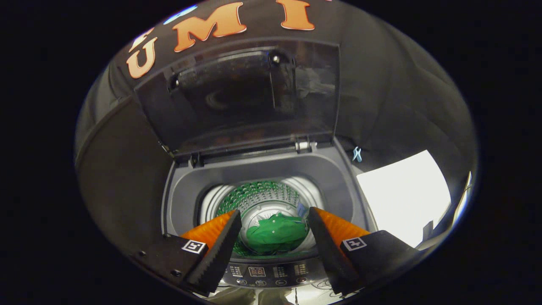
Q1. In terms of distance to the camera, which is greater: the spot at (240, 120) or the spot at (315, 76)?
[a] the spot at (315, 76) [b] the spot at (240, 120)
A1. [b] the spot at (240, 120)

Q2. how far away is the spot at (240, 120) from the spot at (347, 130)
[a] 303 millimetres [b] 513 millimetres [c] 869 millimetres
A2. [c] 869 millimetres

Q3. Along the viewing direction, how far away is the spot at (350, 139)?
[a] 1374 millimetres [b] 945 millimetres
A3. [b] 945 millimetres

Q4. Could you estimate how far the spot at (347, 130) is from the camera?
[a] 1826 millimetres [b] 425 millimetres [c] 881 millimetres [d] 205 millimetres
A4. [c] 881 millimetres

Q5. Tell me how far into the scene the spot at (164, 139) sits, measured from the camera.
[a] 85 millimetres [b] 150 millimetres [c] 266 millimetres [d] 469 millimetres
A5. [c] 266 millimetres

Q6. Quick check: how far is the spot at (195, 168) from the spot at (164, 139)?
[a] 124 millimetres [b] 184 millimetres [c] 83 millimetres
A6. [a] 124 millimetres

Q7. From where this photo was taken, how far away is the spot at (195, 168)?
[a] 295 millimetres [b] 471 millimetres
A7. [a] 295 millimetres

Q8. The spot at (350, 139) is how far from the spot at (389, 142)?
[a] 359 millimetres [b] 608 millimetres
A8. [a] 359 millimetres

